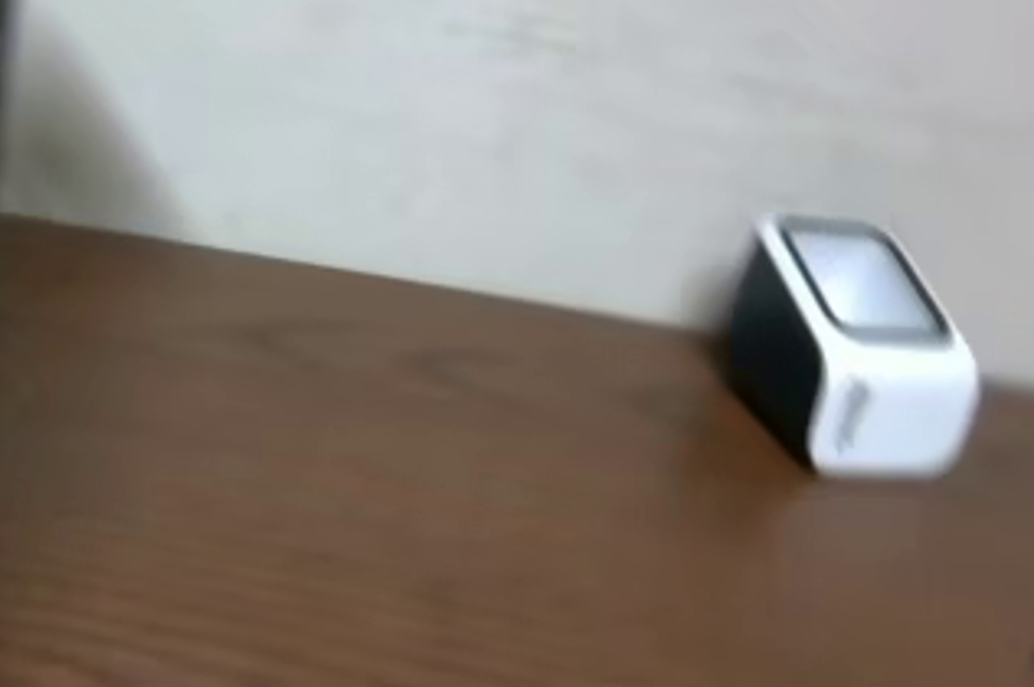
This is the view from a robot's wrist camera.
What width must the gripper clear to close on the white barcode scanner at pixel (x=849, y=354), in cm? 11.5cm
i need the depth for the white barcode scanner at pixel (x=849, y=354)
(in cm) 48.8cm
